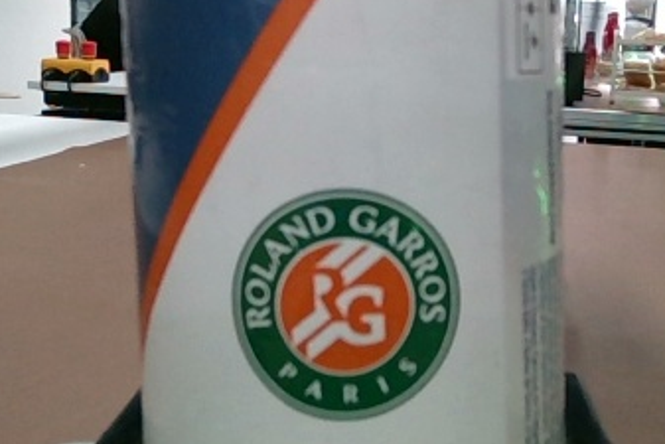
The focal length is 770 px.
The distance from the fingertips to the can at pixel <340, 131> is 4 inches.
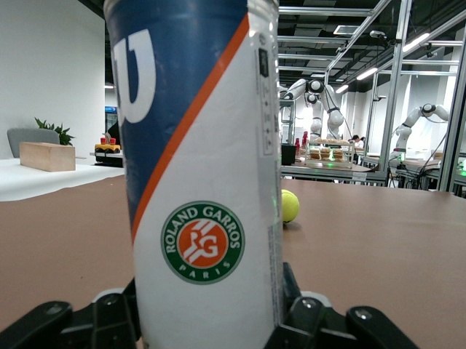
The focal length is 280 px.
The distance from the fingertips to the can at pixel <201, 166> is 4 inches.
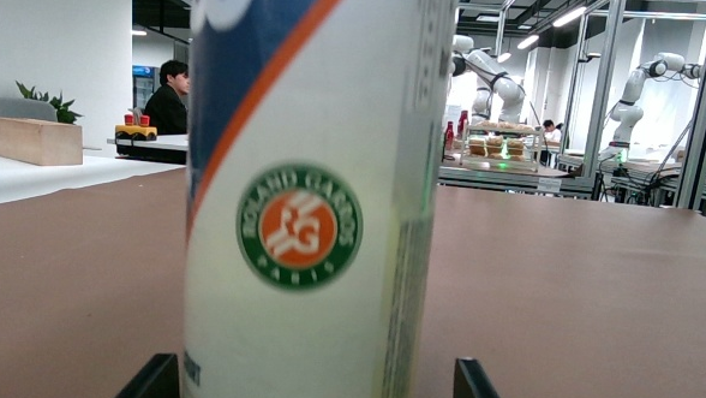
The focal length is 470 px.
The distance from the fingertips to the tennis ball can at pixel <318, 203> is 3 inches.
